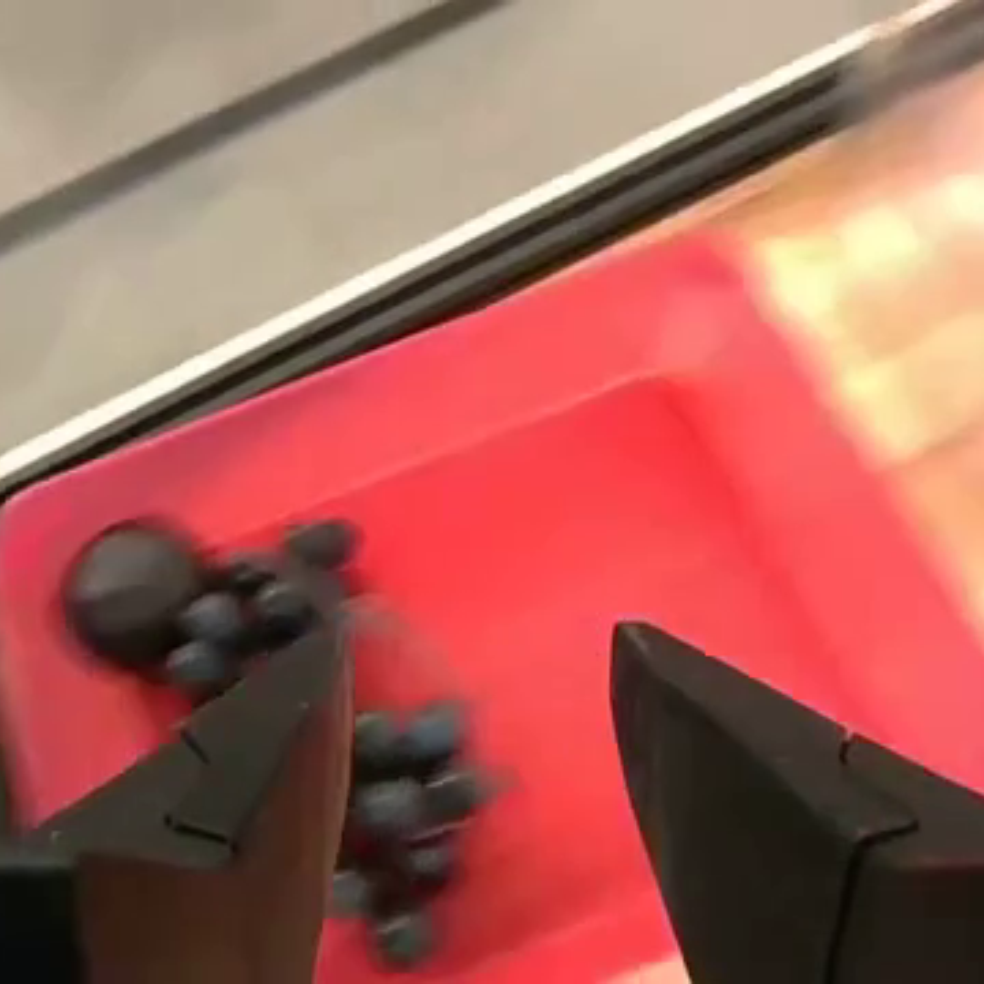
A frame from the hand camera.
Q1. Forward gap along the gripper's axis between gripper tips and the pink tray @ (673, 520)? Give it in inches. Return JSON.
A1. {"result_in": 7.7}

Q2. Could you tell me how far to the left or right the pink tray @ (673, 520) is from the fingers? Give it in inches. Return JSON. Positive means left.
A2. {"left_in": -3.3}

